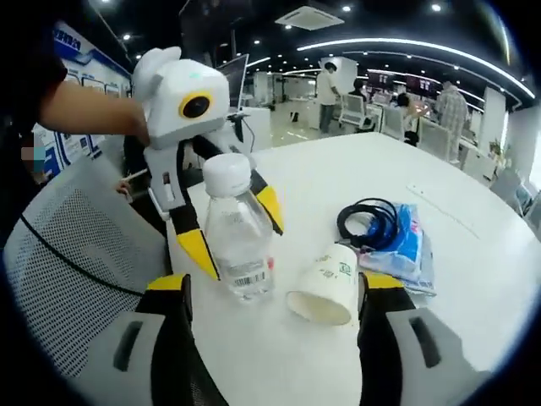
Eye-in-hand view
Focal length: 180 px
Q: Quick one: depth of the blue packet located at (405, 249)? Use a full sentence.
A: The camera is separated from the blue packet located at (405, 249) by 193 millimetres.
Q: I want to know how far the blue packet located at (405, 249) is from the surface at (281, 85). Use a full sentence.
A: The distance from the blue packet located at (405, 249) to the surface at (281, 85) is 6318 millimetres.
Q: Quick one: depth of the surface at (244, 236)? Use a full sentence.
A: The camera's distance to the surface at (244, 236) comes out to 130 millimetres.
